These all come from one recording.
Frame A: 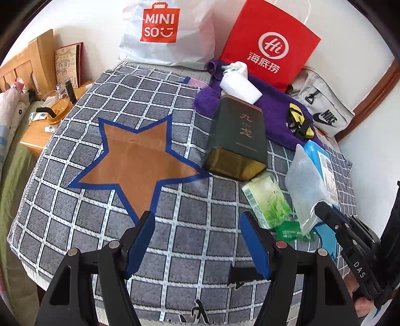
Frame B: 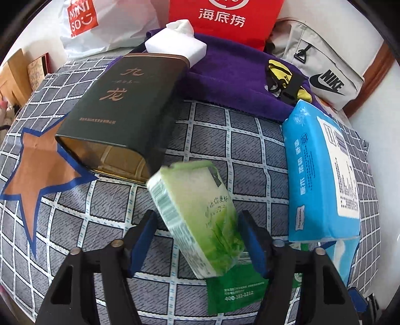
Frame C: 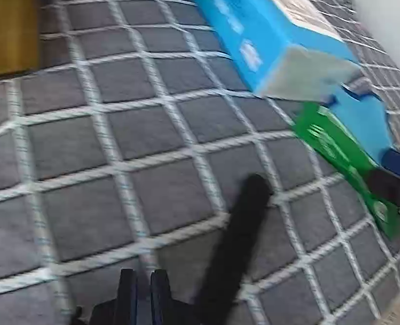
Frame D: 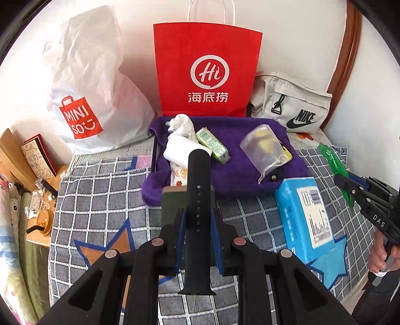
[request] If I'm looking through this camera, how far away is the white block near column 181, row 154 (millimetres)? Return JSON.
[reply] {"answer_mm": 276}
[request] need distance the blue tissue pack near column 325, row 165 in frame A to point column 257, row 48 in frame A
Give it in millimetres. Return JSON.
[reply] {"answer_mm": 336}
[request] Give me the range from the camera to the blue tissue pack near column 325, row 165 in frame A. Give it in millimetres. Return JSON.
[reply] {"answer_mm": 243}
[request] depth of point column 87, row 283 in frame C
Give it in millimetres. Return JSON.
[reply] {"answer_mm": 109}
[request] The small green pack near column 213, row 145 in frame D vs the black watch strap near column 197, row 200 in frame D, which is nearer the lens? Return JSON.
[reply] {"answer": "black watch strap"}
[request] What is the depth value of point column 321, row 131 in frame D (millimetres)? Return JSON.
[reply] {"answer_mm": 479}
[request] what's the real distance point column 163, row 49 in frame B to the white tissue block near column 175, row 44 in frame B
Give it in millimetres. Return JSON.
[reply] {"answer_mm": 18}
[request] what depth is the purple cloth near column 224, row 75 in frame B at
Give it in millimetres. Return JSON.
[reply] {"answer_mm": 209}
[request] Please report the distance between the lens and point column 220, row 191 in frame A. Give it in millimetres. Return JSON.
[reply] {"answer_mm": 218}
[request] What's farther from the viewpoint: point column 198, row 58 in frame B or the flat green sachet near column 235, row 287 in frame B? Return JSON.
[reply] {"answer": "point column 198, row 58 in frame B"}
